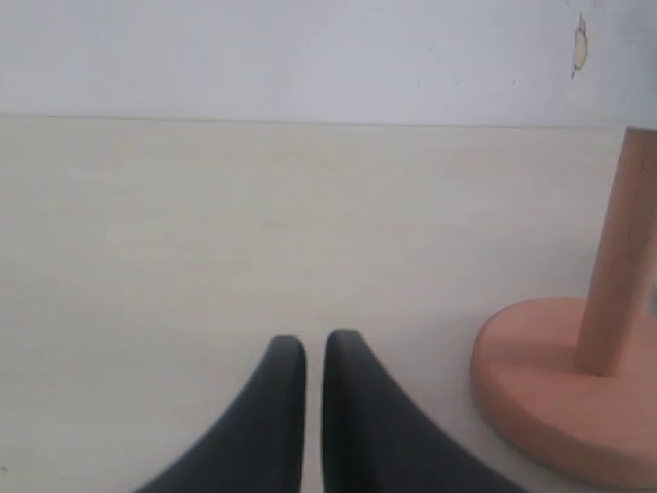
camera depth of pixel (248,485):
7 centimetres
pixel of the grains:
not found
